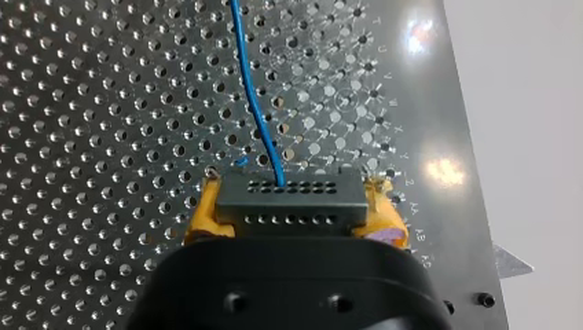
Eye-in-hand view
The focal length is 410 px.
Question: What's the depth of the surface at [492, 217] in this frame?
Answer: 32.9 centimeters

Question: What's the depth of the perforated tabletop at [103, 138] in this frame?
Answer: 32.9 centimeters

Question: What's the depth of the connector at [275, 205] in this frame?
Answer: 11.5 centimeters

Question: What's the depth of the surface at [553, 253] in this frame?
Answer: 33.0 centimeters

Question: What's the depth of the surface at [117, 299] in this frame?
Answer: 33.4 centimeters

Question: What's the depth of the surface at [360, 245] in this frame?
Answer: 8.9 centimeters

